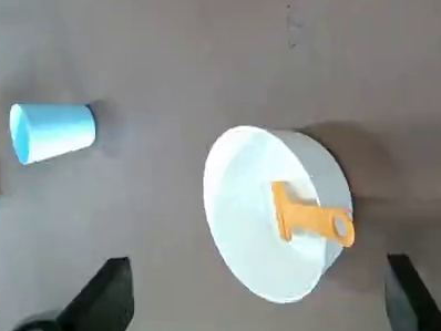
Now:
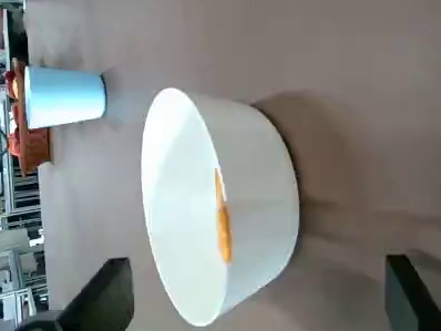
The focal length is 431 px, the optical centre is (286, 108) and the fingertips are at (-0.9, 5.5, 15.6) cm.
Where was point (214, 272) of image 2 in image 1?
[288, 254]
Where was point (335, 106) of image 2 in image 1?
[376, 130]
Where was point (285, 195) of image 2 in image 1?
[345, 195]
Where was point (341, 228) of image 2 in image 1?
[389, 213]
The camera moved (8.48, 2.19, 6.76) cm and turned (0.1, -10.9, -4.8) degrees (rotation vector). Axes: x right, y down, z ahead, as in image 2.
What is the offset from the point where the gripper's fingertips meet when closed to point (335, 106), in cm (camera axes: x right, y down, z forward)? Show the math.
In image 1: (376, 130)
Lens distortion: small
Corrected for the turn = (376, 130) rotated by (-0.1, 10.9, 4.8) degrees = (464, 144)
Disparity in x = 464 − 335 = 129 px
Pixels from centre = 464 − 286 = 178 px
Depth = (focal length × move right − pixels from centre × move ahead) ÷ disparity = (431 × 8.48 − 178 × 6.76) ÷ 129 = (3654.88 − 1203.28) ÷ 129 = 2451.6 ÷ 129 = 19.0 cm
Right of the camera = (x − centre x) × depth ÷ focal length = (335 − 286) × 19.0 ÷ 431 = 2.2 cm
Down from the camera = (y − centre y) × depth ÷ focal length = (106 − 108) × 19.0 ÷ 431 = -0.1 cm
From the fingertips = (right, down, depth) − fingertips = (2.2, -0.1, 19.0) − (-0.9, 5.5, 15.6) = (3.1, -5.6, 3.4) cm
Is that point where the fingertips would close? no
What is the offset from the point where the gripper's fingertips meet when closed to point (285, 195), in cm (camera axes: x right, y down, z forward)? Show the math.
In image 1: (345, 195)
Lens distortion: small
Corrected for the turn = (345, 195) rotated by (-0.1, 10.9, 4.8) degrees = (424, 208)
Disparity in x = 424 − 285 = 139 px
Pixels from centre = 424 − 286 = 138 px
Depth = (focal length × move right − pixels from centre × move ahead) ÷ disparity = (431 × 8.48 − 138 × 6.76) ÷ 139 = (3654.88 − 932.88) ÷ 139 = 2722 ÷ 139 = 19.6 cm
Right of the camera = (x − centre x) × depth ÷ focal length = (285 − 286) × 19.6 ÷ 431 = 0.0 cm
Down from the camera = (y − centre y) × depth ÷ focal length = (195 − 108) × 19.6 ÷ 431 = 4.0 cm
From the fingertips = (right, down, depth) − fingertips = (0.0, 4.0, 19.6) − (-0.9, 5.5, 15.6) = (0.9, -1.5, 4.0) cm
Is that point where the fingertips would close? no
